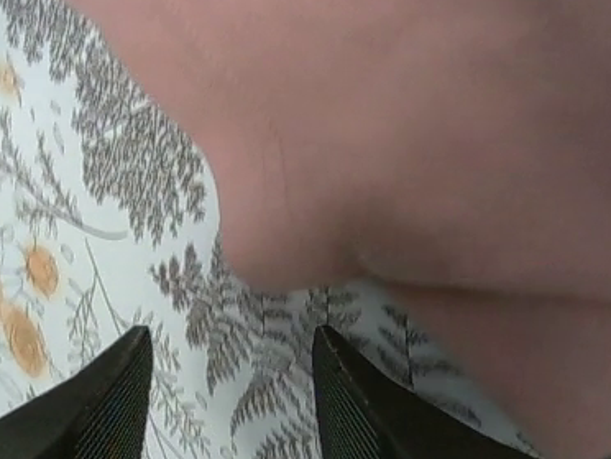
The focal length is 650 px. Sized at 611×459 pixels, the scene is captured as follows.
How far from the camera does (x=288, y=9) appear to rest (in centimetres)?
12.4

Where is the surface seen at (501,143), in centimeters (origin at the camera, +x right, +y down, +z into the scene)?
(3.1, -1.4, 10.8)

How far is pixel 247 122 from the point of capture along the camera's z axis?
0.140 metres

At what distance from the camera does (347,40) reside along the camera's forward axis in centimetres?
11.9

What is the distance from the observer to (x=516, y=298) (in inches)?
4.58

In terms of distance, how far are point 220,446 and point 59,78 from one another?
0.123 meters

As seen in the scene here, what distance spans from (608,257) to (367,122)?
4.6 centimetres

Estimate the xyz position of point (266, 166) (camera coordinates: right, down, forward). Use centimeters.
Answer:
(-0.8, -1.3, 13.8)

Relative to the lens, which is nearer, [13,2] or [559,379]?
[559,379]

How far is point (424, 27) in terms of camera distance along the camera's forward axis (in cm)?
11.1

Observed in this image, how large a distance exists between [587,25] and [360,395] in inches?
2.51

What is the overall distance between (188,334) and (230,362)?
0.055ft

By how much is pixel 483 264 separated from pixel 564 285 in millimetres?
13

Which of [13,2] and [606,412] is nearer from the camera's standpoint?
[606,412]

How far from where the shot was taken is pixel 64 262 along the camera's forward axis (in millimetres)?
215

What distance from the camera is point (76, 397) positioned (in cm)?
9.6

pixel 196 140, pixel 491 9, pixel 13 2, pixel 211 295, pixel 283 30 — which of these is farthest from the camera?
pixel 13 2

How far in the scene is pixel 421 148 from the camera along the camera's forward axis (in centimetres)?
11.6

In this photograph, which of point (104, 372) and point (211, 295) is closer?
point (104, 372)

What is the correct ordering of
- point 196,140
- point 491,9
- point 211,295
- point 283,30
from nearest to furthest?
point 491,9
point 283,30
point 196,140
point 211,295

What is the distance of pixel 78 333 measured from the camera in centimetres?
21.9

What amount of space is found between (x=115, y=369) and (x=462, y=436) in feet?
0.194

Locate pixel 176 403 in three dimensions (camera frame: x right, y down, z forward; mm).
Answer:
(-39, 53, 192)
